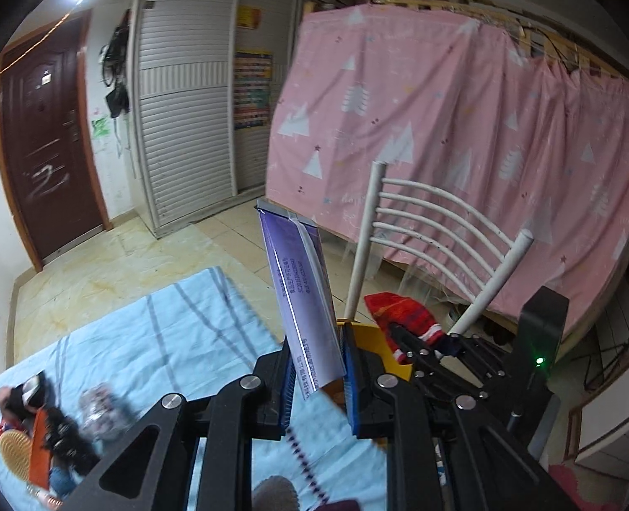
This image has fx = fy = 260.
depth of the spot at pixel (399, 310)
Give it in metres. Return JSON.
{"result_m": 0.219}
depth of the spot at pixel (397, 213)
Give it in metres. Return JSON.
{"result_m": 0.542}
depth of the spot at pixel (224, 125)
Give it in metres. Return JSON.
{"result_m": 1.680}
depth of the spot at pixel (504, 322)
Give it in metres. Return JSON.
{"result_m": 0.945}
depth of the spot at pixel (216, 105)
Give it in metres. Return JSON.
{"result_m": 1.548}
